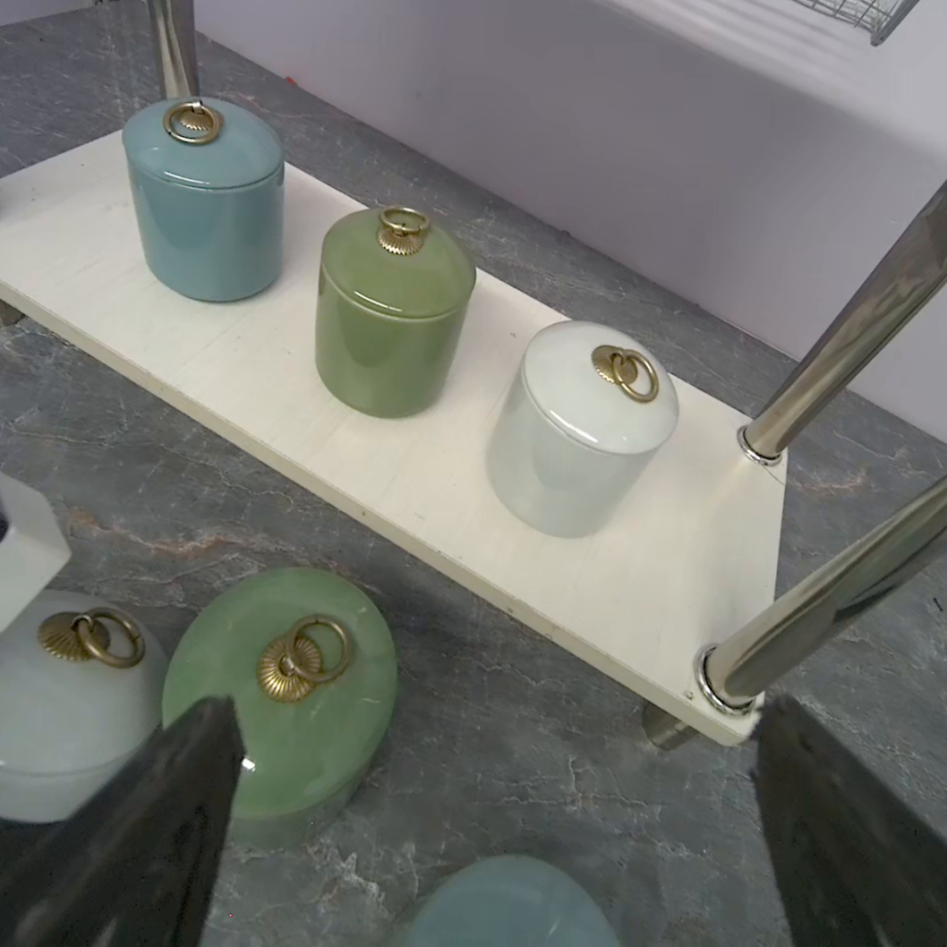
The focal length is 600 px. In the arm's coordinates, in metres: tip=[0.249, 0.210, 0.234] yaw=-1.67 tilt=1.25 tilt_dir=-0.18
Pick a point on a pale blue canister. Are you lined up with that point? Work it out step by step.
Pale blue canister: pixel (517, 905)
Going straight down, the gripper lands at: (360, 918)
Error right in the image ~ 0.045 m
Error up in the image ~ -0.003 m
Image right, in the arm's axes = (cos(yaw), sin(yaw)) = (cos(-1.67), sin(-1.67)) = (-0.099, -0.995)
Image up, in the arm's axes = (-sin(yaw), cos(yaw)) = (0.995, -0.099)
Move = error right * image right + error up * image up = 0.045 * (-0.099, -0.995) + (-0.003) * (0.995, -0.099) = (-0.007, -0.044) m
New position = tip + move = (0.249, 0.210) + (-0.007, -0.044) = (0.242, 0.166) m
Length of the move = sqrt((-0.007)**2 + (-0.044)**2) = 0.045 m
Lined up (within 0.02 m)? 0.045 >= 0.02, so no
